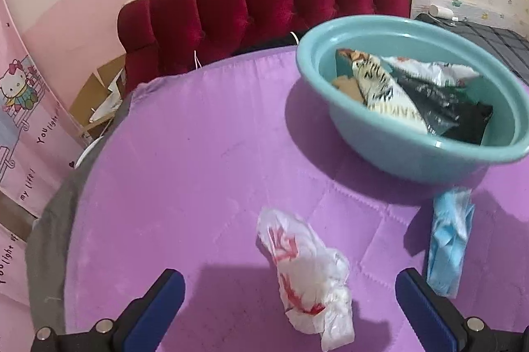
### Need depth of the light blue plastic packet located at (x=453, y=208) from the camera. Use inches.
7.0 in

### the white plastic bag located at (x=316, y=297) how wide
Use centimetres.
4.8 cm

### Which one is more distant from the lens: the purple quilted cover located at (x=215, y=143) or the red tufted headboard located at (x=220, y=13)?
the red tufted headboard

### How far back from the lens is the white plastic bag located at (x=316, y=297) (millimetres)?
149 mm

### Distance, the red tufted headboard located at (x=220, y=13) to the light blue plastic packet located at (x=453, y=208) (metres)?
0.975 m

